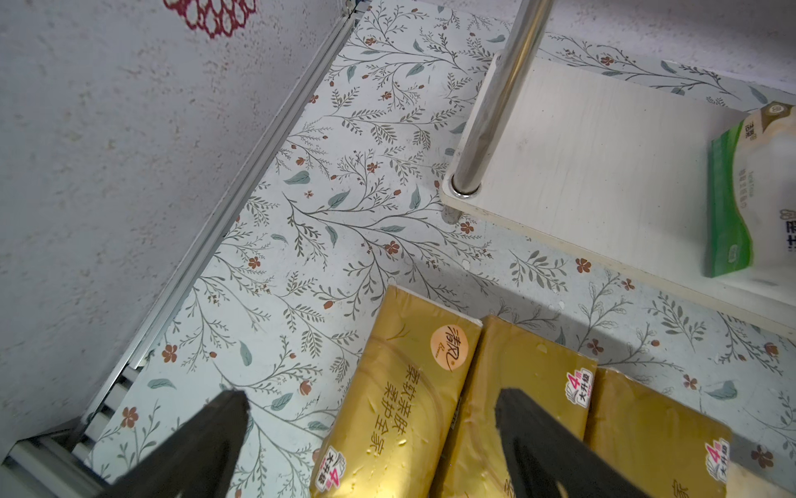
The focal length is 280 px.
I need the distance between the fingertips and the end gold pack @ column 409, row 345.
=> Roughly 12.3 cm.
